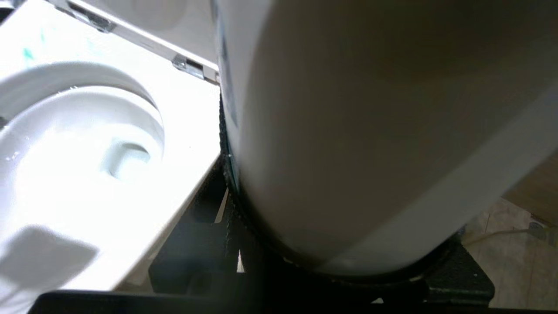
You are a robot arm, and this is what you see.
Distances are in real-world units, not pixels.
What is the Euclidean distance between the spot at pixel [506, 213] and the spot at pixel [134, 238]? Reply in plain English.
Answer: Between the spot at pixel [506, 213] and the spot at pixel [134, 238], the distance is 1007 mm.
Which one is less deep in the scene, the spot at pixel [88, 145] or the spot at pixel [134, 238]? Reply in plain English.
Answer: Comparing the spot at pixel [88, 145] and the spot at pixel [134, 238], the smaller distance from the camera belongs to the spot at pixel [134, 238].
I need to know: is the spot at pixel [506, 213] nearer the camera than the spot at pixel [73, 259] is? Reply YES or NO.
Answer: NO
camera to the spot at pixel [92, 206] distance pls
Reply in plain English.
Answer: From where the picture was taken, the spot at pixel [92, 206] is about 520 mm away.
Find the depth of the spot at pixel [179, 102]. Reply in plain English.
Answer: The camera depth at the spot at pixel [179, 102] is 427 mm.
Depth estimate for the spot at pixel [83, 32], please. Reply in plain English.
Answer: The depth of the spot at pixel [83, 32] is 442 mm.
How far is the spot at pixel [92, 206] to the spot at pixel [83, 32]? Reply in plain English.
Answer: distance from the spot at pixel [92, 206] to the spot at pixel [83, 32] is roughly 303 mm
